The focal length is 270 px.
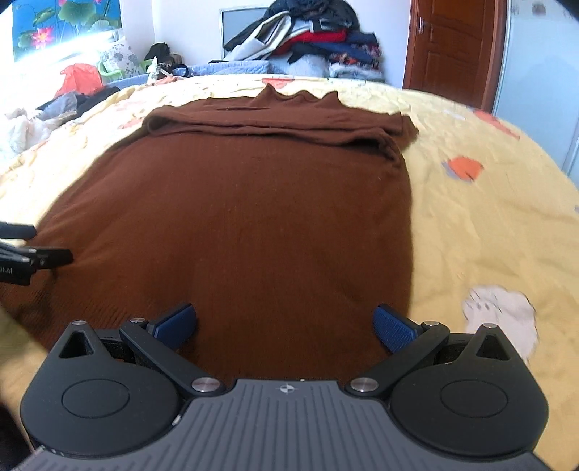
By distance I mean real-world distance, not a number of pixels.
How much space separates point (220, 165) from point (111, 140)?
0.272m

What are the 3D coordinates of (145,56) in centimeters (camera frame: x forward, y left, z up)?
(197.5, 145.5, 189.1)

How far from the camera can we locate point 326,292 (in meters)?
0.146

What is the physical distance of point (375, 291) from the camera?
146mm

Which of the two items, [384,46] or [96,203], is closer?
[96,203]

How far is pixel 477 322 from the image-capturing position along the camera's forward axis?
128mm

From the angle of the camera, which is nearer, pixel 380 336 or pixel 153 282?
pixel 380 336

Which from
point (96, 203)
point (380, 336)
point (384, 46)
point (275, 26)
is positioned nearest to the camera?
point (380, 336)

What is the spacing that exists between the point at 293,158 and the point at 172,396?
0.791ft

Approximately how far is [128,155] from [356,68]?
76.95 inches

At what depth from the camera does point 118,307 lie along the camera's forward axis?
5.38 inches

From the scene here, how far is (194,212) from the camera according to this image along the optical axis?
7.84 inches

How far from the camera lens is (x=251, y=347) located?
123 mm

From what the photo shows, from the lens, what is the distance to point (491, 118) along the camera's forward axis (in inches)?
19.57

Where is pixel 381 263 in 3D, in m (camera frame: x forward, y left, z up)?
(0.160, -0.058, -0.013)

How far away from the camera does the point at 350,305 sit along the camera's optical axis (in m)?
0.140

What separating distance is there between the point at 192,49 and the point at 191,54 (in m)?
0.049

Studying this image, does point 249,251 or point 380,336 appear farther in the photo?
point 249,251

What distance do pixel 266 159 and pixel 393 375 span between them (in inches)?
9.22

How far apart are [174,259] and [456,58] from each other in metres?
2.622

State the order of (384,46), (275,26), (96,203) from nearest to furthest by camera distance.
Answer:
(96,203) < (275,26) < (384,46)

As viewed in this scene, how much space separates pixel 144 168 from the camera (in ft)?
0.851

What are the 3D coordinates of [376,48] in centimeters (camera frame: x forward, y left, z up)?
(165.9, -70.5, 154.6)
